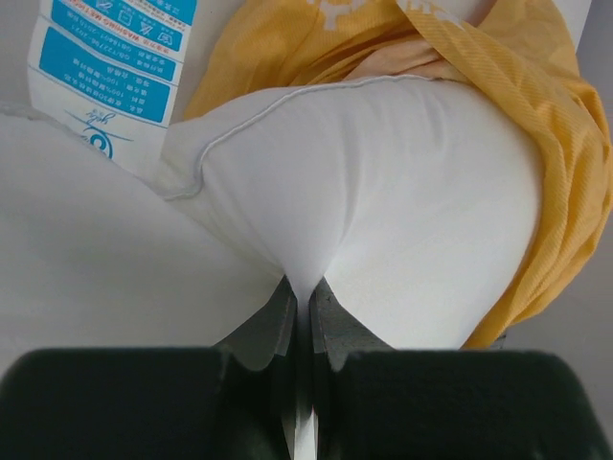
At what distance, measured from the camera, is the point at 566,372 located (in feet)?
0.104

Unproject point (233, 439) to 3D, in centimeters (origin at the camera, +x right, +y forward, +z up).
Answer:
(-0.8, 4.2, -2.3)

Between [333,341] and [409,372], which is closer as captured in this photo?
[409,372]

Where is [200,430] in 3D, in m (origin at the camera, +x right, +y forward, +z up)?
(-0.008, 0.031, -0.016)

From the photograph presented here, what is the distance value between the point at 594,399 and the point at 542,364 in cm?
91.0

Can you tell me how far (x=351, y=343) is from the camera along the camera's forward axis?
0.078m

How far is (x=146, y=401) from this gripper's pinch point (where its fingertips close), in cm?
11.9

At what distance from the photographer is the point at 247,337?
82 mm

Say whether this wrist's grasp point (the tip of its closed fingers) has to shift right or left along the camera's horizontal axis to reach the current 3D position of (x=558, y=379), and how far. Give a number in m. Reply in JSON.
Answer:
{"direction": "right", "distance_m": 0.023}

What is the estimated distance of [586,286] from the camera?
2.360ft

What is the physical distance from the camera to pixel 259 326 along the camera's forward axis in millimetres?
89

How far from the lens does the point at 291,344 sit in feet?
0.282

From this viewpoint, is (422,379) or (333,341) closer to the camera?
(422,379)

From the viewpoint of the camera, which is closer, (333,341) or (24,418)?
(24,418)

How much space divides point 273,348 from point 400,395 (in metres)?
0.048

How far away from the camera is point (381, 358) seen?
3.3 centimetres

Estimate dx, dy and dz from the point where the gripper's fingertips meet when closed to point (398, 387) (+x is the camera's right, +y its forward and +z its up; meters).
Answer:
(0.010, -0.119, 0.005)

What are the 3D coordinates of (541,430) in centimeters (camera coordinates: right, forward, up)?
(1.9, 2.9, -1.5)

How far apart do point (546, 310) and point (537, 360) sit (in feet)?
2.991

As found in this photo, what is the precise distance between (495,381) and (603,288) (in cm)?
87.4

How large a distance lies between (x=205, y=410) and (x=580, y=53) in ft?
3.149

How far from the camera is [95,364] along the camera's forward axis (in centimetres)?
3.3

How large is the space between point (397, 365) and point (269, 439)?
4.1 cm

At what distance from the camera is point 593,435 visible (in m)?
0.028
